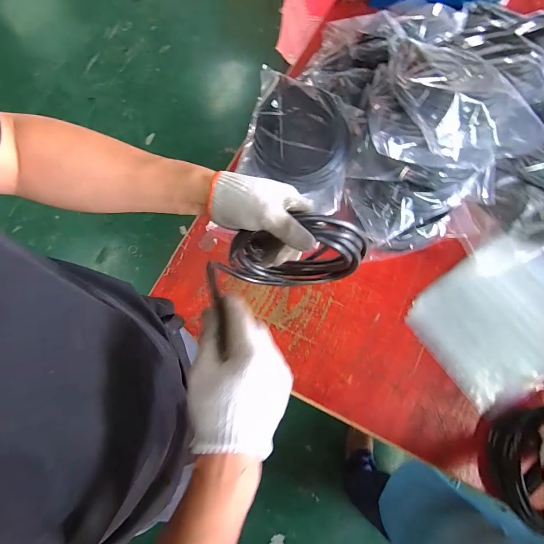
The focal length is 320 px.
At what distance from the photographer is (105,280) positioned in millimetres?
435

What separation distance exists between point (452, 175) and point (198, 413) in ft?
2.25

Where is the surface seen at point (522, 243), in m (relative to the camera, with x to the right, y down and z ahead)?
(0.575, -0.064, 0.725)

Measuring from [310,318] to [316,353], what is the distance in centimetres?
7.9

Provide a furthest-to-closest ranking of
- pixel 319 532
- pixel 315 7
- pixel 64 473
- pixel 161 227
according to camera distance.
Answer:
pixel 161 227 → pixel 319 532 → pixel 315 7 → pixel 64 473

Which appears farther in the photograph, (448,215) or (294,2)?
(294,2)

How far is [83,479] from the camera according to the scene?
25.9cm

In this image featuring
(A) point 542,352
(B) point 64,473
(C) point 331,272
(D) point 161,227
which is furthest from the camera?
(D) point 161,227

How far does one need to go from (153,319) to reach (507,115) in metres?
0.74

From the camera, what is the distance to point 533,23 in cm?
79.5

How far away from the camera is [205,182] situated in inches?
14.50

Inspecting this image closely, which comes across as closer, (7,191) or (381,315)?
(7,191)

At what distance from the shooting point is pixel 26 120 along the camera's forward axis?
0.34m

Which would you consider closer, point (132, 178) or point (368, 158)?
point (132, 178)

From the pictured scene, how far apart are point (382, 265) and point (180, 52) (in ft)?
6.70

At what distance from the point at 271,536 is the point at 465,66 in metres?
1.61

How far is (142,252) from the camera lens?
160.9cm

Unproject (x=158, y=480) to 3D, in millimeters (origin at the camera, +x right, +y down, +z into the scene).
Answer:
(-147, 271, 410)

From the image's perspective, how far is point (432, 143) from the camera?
0.58m

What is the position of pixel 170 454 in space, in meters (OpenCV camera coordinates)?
(-0.135, 0.244, 0.422)

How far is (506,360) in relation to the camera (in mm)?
658

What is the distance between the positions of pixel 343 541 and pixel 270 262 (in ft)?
4.30

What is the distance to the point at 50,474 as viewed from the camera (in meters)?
0.23
